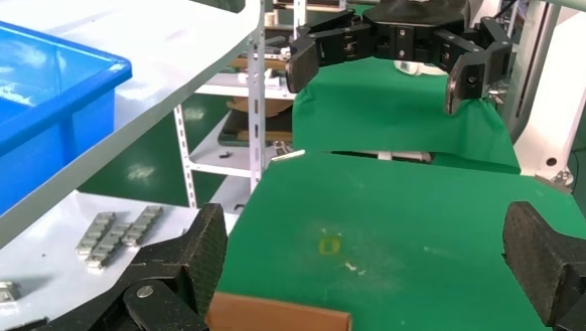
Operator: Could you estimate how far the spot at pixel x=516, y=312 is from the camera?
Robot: It's about 56.0 centimetres away.
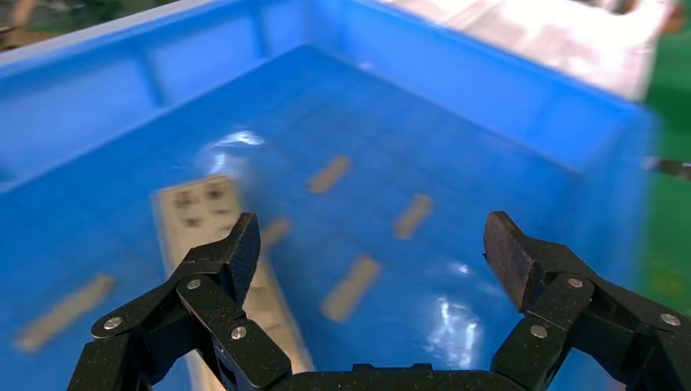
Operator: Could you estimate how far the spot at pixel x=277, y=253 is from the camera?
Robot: It's about 23.3 centimetres away.
